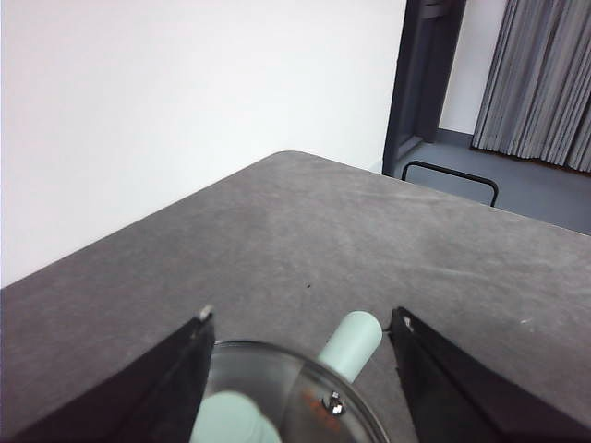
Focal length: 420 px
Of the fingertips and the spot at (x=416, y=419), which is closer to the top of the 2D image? The fingertips.
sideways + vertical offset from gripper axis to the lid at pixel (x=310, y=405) 0.4 cm to the right, then 11.3 cm down.
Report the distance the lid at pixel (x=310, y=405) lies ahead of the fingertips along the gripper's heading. 8.4 cm.
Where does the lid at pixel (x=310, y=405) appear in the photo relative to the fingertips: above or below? Below.
